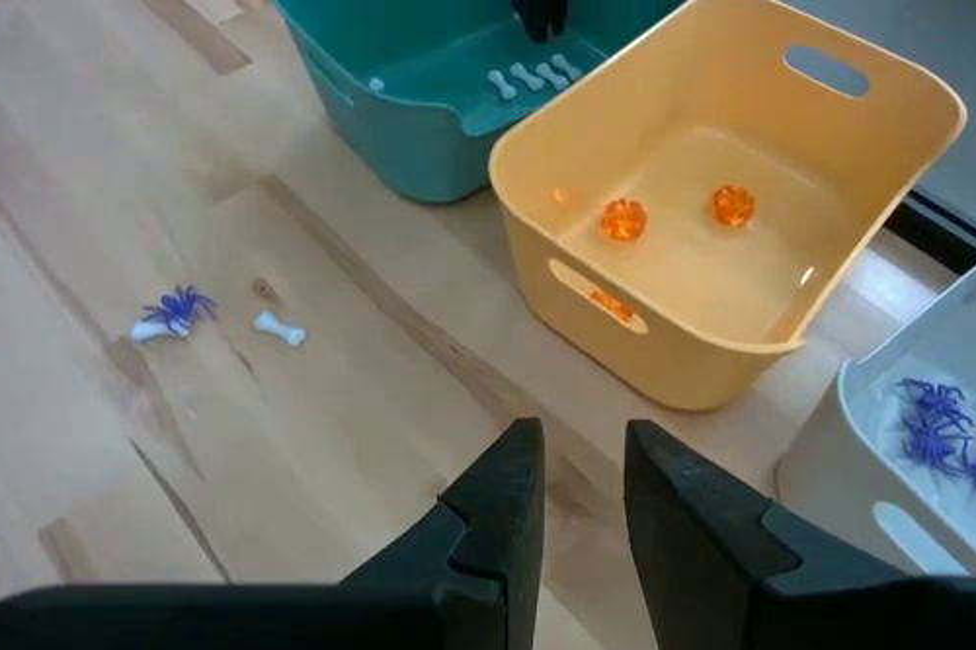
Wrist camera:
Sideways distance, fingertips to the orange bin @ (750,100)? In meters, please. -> From here, 0.110 meters to the right.
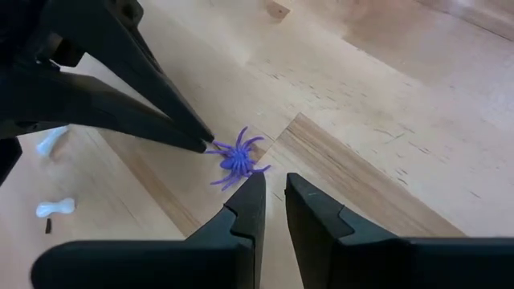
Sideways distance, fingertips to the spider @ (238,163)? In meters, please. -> From here, 0.019 meters to the left.
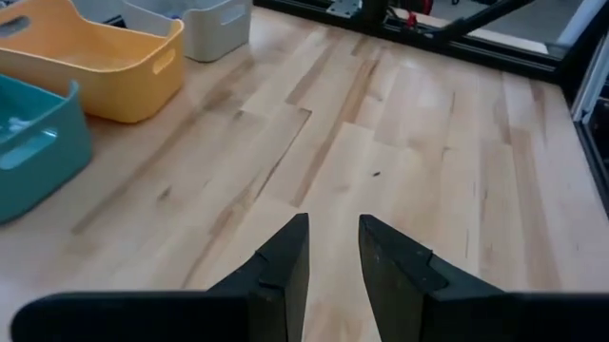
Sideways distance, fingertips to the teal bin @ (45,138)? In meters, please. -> From here, 0.236 meters to the left.
